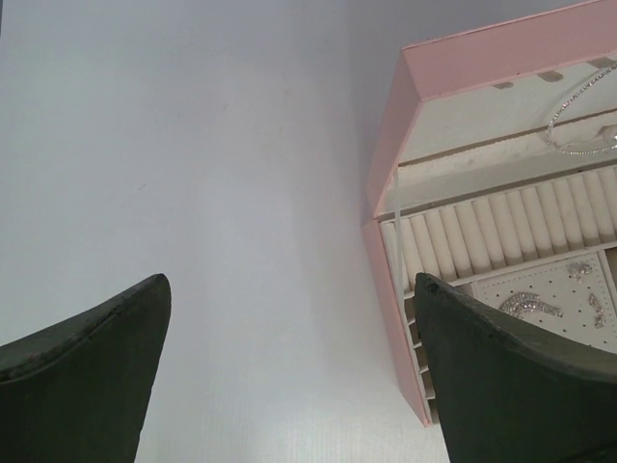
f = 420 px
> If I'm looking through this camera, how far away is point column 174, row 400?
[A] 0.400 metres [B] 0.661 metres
A
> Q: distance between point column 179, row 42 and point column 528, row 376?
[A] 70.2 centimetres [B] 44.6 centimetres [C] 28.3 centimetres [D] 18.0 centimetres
B
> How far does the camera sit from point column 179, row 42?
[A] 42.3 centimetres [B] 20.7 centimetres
A
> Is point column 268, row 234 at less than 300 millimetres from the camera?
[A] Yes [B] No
B
